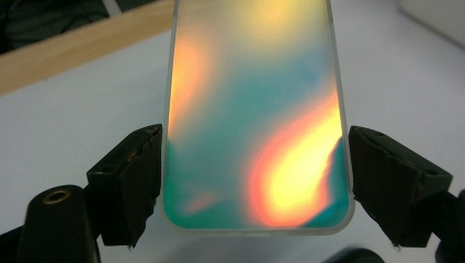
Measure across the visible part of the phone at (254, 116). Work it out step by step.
Physical span: about 6.4 cm
Edges: (168, 116), (343, 116)
Span in the image = 343 - 168 = 175 px
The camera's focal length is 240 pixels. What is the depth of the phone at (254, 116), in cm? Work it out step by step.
Depth = focal length * physical span / span in the image = 240 * 6.4 / 175 = 8.8 cm
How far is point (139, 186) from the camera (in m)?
0.072
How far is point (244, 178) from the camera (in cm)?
8.1
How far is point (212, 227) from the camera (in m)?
0.080
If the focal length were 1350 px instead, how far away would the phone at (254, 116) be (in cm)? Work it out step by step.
Depth = focal length * physical span / span in the image = 1350 * 6.4 / 175 = 49.4 cm
